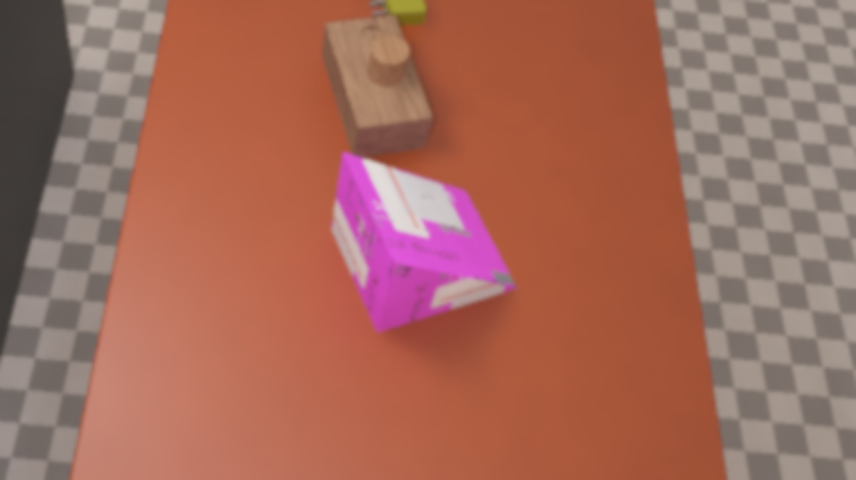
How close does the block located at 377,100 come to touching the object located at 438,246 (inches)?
2.2

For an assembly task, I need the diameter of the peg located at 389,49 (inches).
1.3

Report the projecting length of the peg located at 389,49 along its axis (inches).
1.3

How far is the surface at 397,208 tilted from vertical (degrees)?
49

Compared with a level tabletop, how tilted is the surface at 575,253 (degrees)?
0

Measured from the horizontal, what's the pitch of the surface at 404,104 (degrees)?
0

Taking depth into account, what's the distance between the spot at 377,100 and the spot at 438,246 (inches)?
6.6

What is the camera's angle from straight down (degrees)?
33

